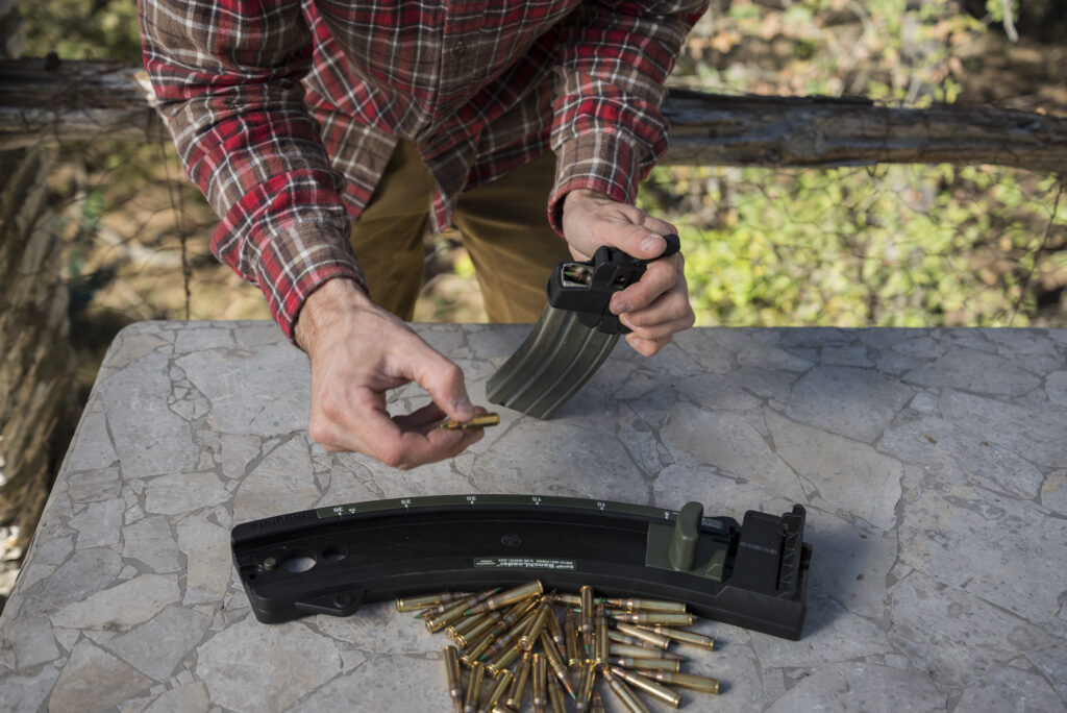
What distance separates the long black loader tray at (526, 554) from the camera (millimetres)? The depth is 1044 millimetres.
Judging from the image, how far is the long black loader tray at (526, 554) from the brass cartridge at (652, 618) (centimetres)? Approximately 10 centimetres.
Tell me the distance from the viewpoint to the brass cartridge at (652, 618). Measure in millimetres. The camera is 1022 millimetres from the brass cartridge at (652, 618).
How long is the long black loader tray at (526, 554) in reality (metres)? Maybe 0.40 metres.
